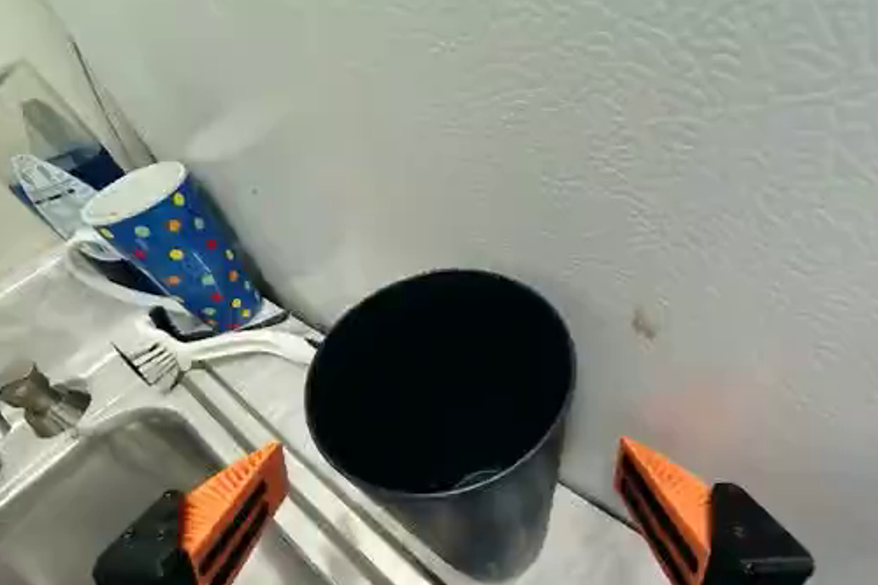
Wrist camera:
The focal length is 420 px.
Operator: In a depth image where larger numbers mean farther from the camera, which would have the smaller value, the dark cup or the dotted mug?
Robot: the dark cup
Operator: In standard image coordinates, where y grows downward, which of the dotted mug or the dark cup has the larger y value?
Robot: the dark cup
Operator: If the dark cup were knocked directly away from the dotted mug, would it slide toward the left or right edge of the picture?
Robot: right
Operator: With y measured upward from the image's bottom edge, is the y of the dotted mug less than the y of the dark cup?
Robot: no
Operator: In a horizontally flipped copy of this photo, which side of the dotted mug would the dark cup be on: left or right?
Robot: left
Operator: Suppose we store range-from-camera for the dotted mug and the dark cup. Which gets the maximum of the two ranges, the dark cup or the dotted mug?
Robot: the dotted mug
